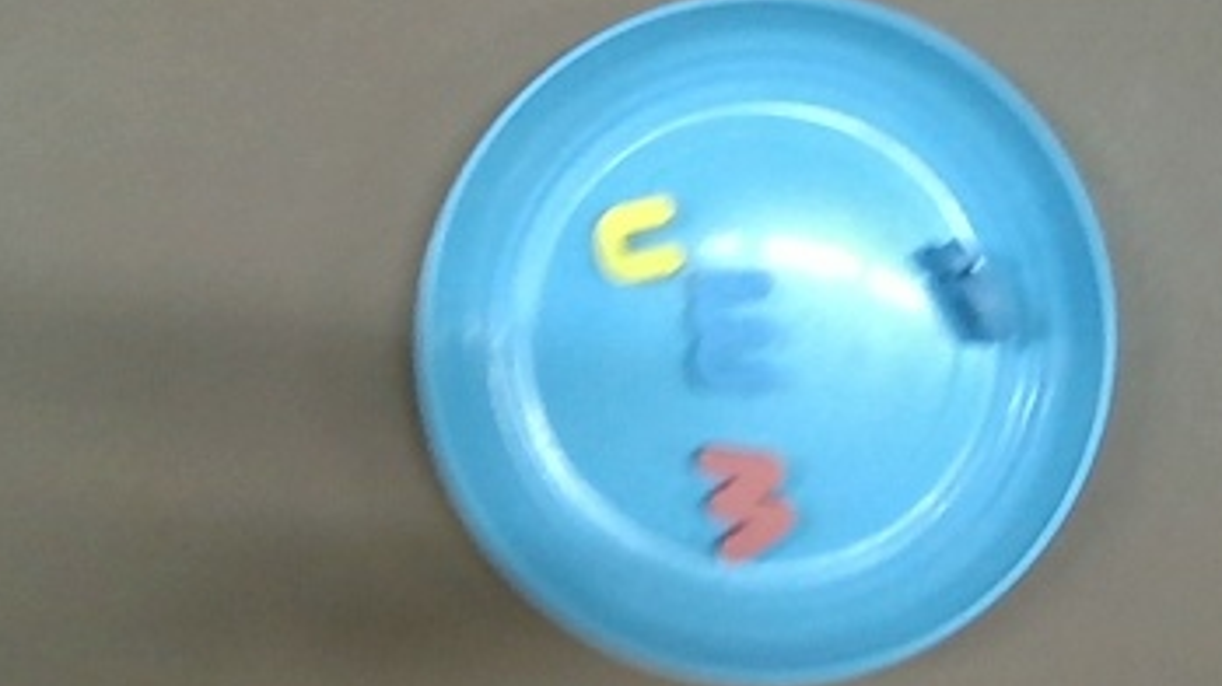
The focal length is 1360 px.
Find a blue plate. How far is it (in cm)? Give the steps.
Location: (772, 320)
Opposite edges: (418, 337), (1115, 337)
Size in the image = 1115 − 418 = 697 px
Actual size ≈ 19.7 cm
Distance from the camera = focal length × actual size ÷ size in the image = 1360 × 19.7 ÷ 697 = 38.4 cm
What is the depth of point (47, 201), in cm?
40.3
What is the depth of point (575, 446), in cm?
40.3
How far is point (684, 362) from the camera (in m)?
0.404
